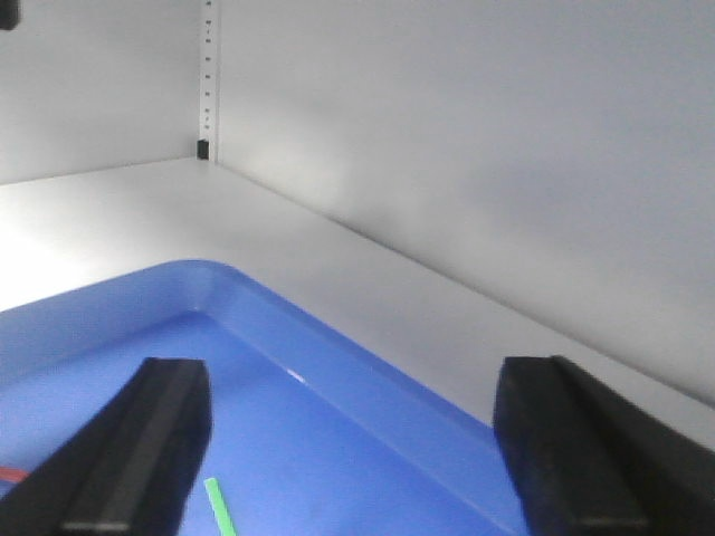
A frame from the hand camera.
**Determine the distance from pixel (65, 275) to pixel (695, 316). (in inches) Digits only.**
17.9

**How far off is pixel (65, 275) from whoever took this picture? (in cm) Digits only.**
41.5

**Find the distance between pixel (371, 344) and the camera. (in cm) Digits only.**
39.1

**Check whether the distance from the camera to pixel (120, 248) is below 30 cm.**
nope

